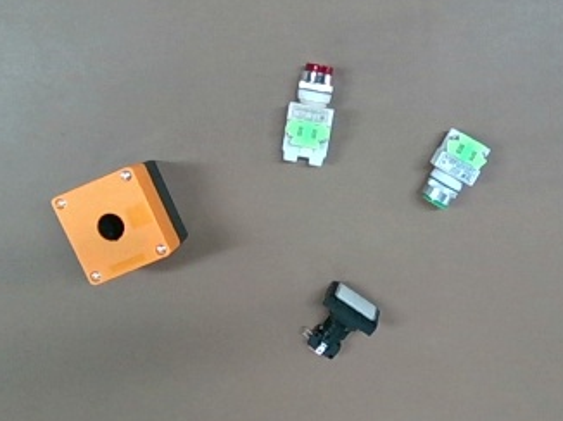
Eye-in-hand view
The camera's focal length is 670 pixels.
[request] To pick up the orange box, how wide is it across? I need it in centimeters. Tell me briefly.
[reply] 8.5 cm
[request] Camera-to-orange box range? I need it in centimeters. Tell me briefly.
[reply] Its depth is about 53.5 cm.
